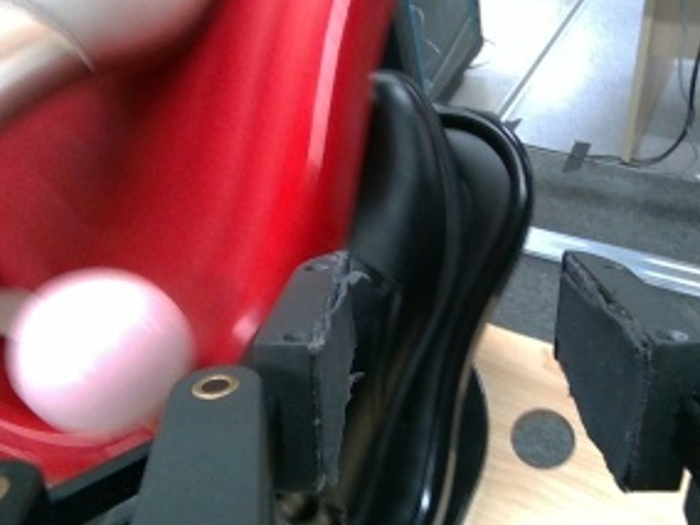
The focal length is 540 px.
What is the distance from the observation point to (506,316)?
1247mm

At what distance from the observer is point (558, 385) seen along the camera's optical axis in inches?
17.08

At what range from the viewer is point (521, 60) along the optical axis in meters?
1.946

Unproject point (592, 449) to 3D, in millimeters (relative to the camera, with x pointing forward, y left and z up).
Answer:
(392, -187, -145)

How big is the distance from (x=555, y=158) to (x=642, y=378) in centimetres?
164.1

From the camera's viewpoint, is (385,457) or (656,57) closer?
(385,457)

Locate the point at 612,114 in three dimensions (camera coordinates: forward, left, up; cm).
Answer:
(164.0, -84.6, 47.8)

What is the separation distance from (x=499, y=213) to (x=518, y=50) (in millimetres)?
1962

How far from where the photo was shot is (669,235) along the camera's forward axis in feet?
4.221

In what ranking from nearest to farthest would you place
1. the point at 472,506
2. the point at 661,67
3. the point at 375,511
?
the point at 375,511, the point at 472,506, the point at 661,67

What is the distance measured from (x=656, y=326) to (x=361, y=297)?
0.196m

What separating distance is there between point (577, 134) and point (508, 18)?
84.3 centimetres

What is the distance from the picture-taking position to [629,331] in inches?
2.80

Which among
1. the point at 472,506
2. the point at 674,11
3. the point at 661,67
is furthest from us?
the point at 661,67

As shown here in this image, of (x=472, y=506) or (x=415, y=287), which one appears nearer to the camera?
(x=415, y=287)

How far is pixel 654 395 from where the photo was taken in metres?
0.068

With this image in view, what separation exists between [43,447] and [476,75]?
6.438 ft

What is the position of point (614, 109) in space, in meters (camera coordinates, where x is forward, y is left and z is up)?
(1.654, -0.862, 0.499)

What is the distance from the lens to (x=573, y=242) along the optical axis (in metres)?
1.346

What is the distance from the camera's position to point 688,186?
1376 mm

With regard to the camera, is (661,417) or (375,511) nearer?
(661,417)

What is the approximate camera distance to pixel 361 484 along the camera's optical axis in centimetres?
26.9

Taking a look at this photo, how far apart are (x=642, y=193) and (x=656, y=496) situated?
1.247m
